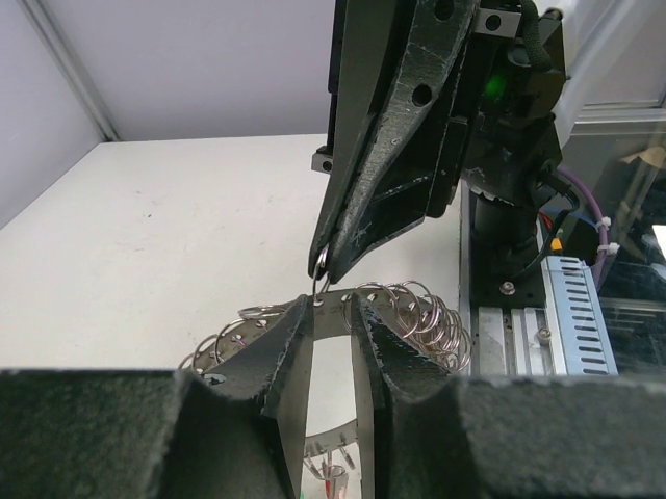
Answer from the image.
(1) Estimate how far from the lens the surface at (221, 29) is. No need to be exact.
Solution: 67cm
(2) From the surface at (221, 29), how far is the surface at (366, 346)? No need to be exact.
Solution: 72cm
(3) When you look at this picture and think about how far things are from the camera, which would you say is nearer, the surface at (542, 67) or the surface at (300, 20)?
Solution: the surface at (542, 67)
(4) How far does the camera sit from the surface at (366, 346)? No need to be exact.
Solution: 10cm
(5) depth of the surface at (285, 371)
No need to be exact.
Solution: 8cm
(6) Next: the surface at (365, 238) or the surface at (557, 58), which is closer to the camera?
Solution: the surface at (365, 238)
